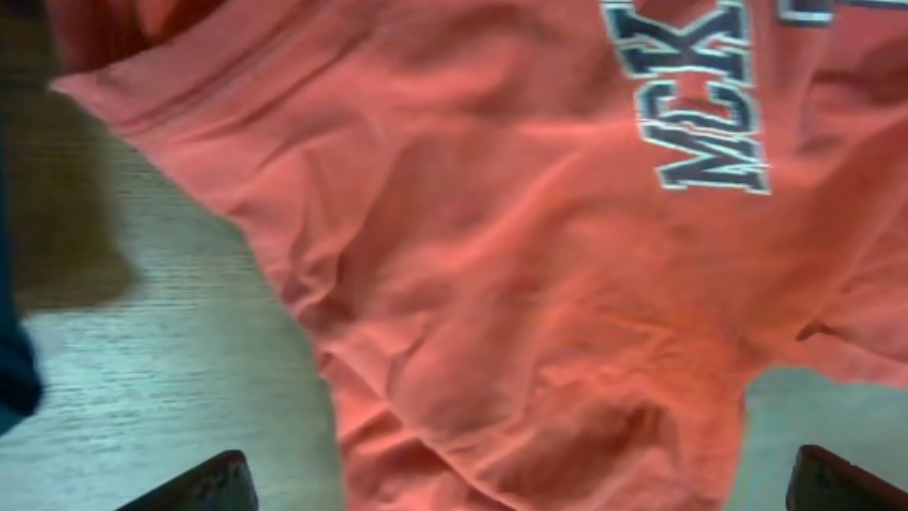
Horizontally, the red T-shirt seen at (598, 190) is offset from the gripper to the right.
From the fingertips, the distance to the black garment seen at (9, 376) comes to 17.6 cm.
On the wrist cam picture, the red T-shirt is away from where the fingers aim, vertically, by 1.3 cm up.
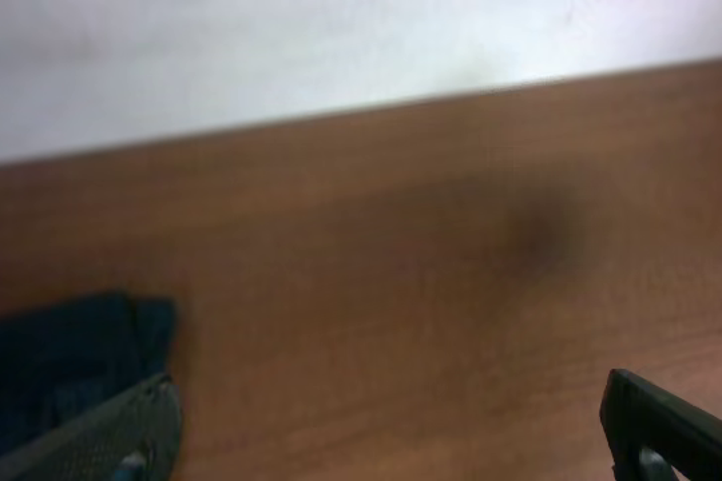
Horizontally, the navy garment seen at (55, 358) is offset from the gripper to the left.
